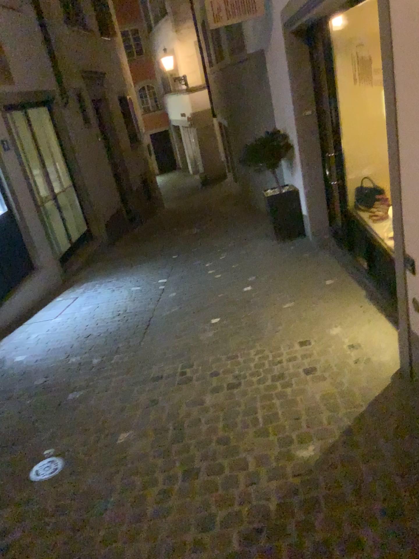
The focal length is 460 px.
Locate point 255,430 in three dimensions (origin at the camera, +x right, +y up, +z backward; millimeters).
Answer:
(250, -834, -2471)

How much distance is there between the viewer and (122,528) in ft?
6.64

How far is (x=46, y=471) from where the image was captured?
2506 millimetres

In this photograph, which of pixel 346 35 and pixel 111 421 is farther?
pixel 346 35

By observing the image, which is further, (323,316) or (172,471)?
(323,316)

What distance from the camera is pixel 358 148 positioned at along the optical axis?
179 inches

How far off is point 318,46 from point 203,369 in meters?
3.22

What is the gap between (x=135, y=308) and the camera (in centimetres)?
500

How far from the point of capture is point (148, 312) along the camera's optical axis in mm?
4793

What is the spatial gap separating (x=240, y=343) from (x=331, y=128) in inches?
96.3

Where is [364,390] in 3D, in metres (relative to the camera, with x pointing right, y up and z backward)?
(0.87, -0.65, -2.58)

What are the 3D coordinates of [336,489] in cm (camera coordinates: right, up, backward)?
(54, -90, -195)

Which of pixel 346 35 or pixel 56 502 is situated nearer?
pixel 56 502

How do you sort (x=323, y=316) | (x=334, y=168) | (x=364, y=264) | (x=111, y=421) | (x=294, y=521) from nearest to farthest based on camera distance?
(x=294, y=521), (x=111, y=421), (x=323, y=316), (x=364, y=264), (x=334, y=168)

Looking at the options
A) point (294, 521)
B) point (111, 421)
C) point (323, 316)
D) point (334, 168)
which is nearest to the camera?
point (294, 521)

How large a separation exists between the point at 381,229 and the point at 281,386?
175 cm

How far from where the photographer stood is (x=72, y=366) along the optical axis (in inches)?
150

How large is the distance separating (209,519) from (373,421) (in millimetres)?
934

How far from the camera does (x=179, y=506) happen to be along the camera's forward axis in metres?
2.07

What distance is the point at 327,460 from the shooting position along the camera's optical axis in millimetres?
2117

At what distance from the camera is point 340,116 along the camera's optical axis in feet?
15.0

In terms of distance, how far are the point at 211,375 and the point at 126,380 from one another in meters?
0.66

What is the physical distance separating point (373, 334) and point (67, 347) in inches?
104
